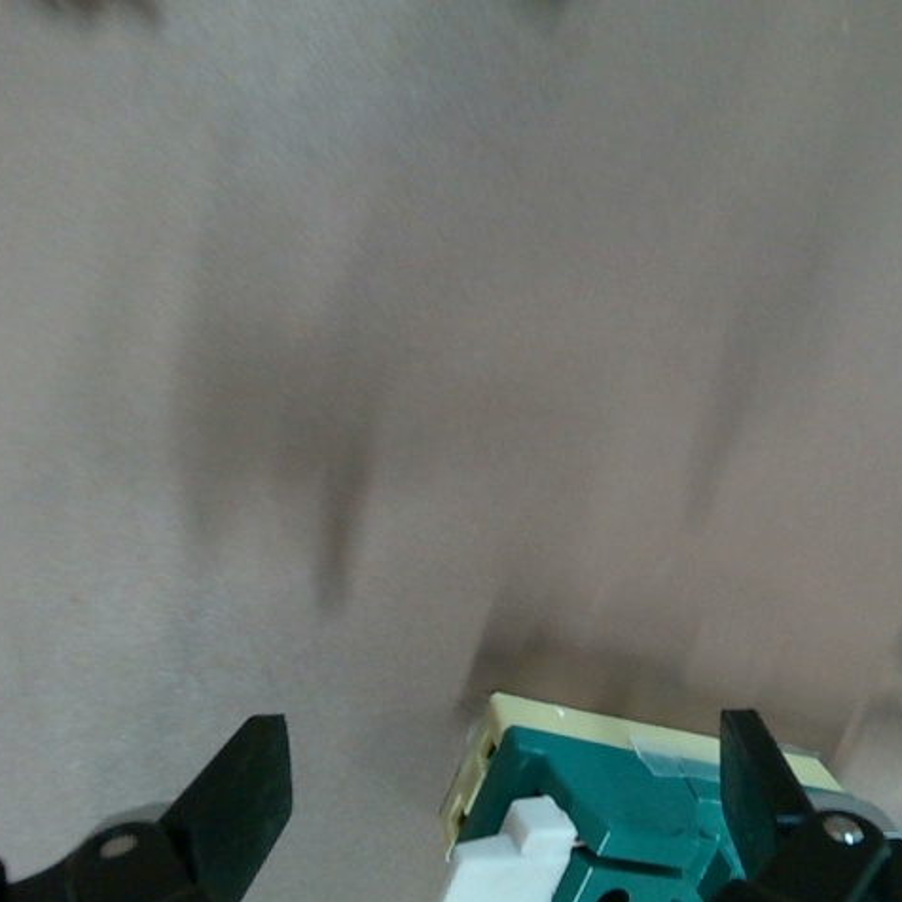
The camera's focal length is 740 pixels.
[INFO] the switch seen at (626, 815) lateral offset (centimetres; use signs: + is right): 2.8
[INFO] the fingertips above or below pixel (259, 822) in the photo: above
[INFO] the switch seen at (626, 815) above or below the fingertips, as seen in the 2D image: below
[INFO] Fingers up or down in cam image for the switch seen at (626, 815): down
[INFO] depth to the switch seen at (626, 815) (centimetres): 17.4
